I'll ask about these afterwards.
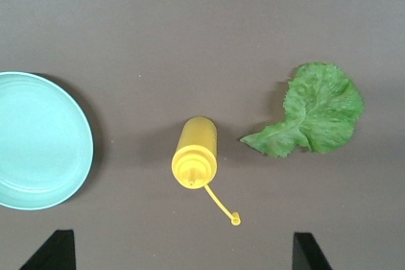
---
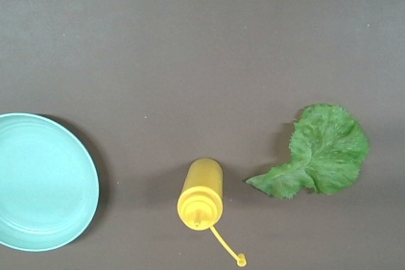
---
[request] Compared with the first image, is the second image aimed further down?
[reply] No
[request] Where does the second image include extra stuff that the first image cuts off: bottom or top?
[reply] Top
